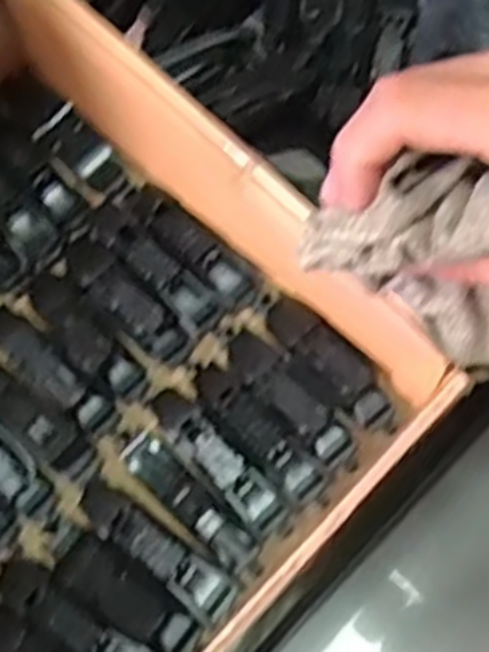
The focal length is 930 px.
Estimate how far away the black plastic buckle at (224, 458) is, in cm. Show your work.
Opposite edges: (158, 396), (278, 526)
Physical span ≈ 7.4 cm
Span in pixels = sqrt((278 - 158)^2 + (526 - 396)^2) = 177 px
Depth = focal length * physical span / span in pixels = 930 * 7.4 / 177 = 38.9 cm
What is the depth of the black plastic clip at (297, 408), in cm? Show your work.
Opposite edges: (233, 341), (345, 453)
Physical span ≈ 6.8 cm
Span in pixels = sqrt((345 - 233)^2 + (453 - 341)^2) = 158 px
Depth = focal length * physical span / span in pixels = 930 * 6.8 / 158 = 40.0 cm
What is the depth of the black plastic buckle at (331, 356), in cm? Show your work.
Opposite edges: (267, 316), (397, 424)
Physical span ≈ 7.4 cm
Span in pixels = sqrt((397 - 267)^2 + (424 - 316)^2) = 169 px
Depth = focal length * physical span / span in pixels = 930 * 7.4 / 169 = 40.7 cm
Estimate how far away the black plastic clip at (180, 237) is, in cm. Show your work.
Opposite edges: (130, 192), (248, 292)
Physical span ≈ 7.0 cm
Span in pixels = sqrt((248 - 130)^2 + (292 - 192)^2) = 155 px
Depth = focal length * physical span / span in pixels = 930 * 7.0 / 155 = 42.0 cm
